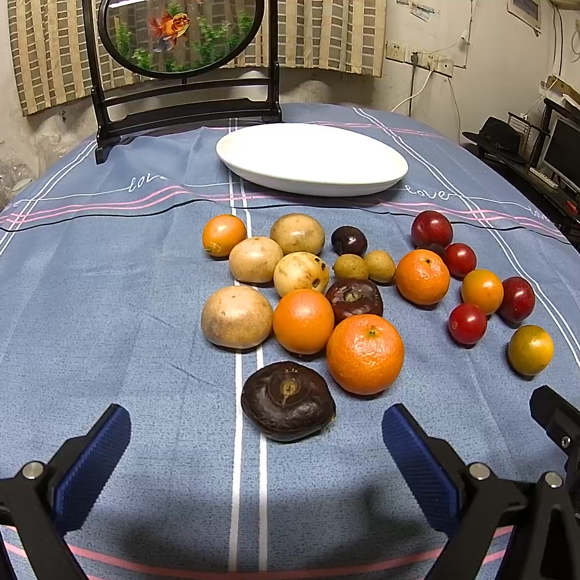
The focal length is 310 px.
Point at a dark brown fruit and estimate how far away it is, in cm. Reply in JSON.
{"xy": [286, 398], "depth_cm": 15.0}
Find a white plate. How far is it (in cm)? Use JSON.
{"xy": [303, 159], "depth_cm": 39.2}
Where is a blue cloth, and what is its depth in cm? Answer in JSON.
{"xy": [55, 322], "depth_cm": 21.2}
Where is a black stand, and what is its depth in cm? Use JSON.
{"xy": [242, 107], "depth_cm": 50.0}
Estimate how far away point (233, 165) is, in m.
0.312
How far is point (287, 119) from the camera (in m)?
0.543
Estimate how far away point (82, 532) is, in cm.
11.4
